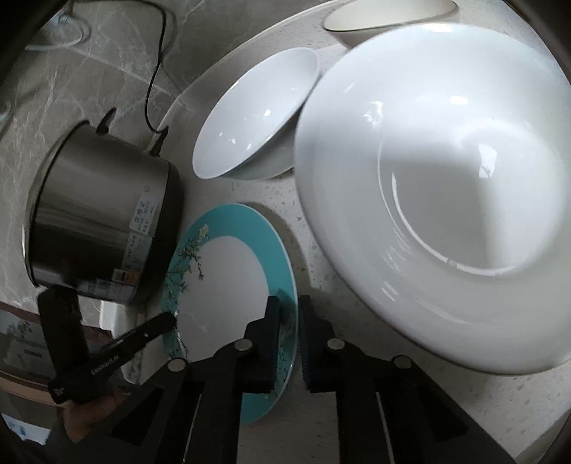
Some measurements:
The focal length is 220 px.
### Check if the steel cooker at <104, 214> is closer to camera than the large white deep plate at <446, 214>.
no

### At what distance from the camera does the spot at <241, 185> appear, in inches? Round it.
7 inches

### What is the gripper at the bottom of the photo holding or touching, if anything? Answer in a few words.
The rim of a teal-edged plate

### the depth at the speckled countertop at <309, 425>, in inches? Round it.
4 inches

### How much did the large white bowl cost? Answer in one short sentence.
I can't tell the bowl's price from a photo.

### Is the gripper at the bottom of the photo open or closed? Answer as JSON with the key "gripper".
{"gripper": "closed"}

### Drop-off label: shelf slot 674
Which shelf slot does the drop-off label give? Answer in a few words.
Shelf slot 674

